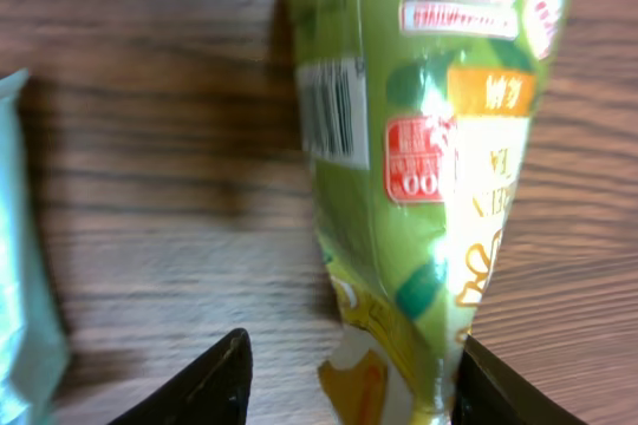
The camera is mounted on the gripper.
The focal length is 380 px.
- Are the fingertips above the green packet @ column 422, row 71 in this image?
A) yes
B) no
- B
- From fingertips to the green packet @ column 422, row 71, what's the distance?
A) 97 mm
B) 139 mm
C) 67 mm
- C
